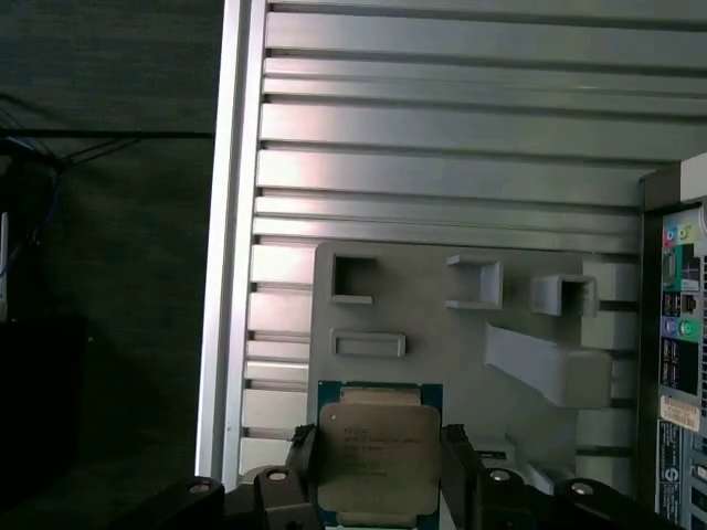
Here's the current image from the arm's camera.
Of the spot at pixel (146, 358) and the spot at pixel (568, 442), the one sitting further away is the spot at pixel (146, 358).
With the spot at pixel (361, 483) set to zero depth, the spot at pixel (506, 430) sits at 7.8 inches.
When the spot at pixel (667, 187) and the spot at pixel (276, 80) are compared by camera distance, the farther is the spot at pixel (276, 80).
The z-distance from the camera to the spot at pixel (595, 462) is 13.9 inches.
